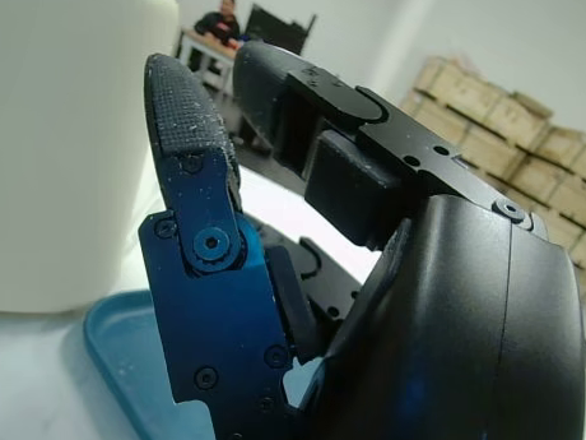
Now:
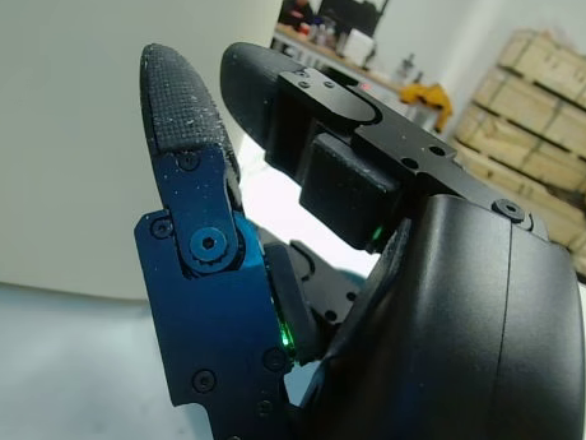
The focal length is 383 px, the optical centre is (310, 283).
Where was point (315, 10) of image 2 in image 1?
[242, 27]
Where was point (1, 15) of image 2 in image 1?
out of view
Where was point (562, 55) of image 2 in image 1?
[469, 81]
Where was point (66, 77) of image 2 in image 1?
out of view
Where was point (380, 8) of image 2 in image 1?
[306, 29]
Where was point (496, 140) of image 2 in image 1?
hidden
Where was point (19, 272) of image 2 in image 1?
out of view
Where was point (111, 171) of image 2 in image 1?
[5, 181]
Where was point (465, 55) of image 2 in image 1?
[385, 78]
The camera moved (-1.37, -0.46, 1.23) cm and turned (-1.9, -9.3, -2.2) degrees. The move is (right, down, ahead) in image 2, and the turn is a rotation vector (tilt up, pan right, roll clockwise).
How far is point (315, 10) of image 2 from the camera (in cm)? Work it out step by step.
Match in image 1: (242, 27)
Lens distortion: small
Without the rotation = (242, 27) rotated by (1.9, 9.3, 2.2) degrees = (314, 11)
Shift in x = 314 - 315 = -1 px, too small to triangulate
Estimated depth ≈ 329.4 cm
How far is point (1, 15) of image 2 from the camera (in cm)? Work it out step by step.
Match in image 1: out of view, so can't triangulate
Estimated depth ≈ 12.4 cm
